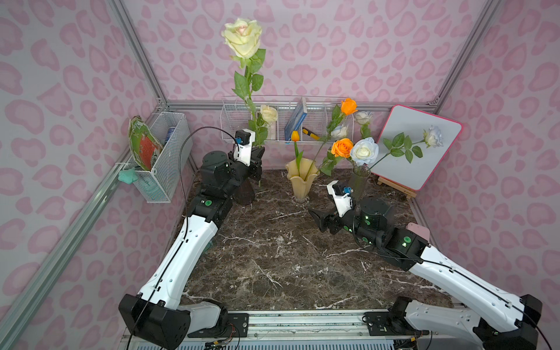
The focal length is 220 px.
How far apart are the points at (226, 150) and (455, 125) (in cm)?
104.7
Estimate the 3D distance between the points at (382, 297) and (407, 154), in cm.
54.0
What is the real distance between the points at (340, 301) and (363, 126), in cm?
69.0
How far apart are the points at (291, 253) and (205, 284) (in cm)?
35.3
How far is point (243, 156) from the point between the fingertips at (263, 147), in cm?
10.6
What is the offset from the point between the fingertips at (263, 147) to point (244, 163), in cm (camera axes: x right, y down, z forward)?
-4.2, 5.8, -8.1
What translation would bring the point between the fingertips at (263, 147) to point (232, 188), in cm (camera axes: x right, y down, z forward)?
-6.6, 12.4, -11.3
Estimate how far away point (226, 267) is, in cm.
88.1
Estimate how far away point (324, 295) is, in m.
0.81
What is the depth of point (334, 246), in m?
0.94
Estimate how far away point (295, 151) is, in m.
0.93
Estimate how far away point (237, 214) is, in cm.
104.4
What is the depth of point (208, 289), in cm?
83.1
